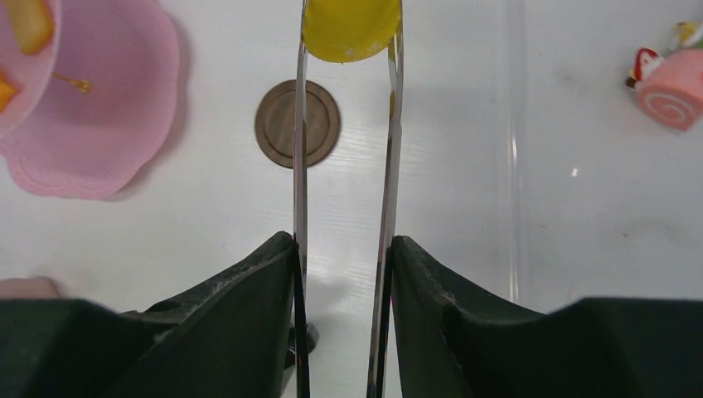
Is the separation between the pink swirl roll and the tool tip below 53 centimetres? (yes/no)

yes

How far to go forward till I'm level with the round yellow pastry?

Something like 6.3 centimetres.

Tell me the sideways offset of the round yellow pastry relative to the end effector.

0.4 centimetres to the right or so.

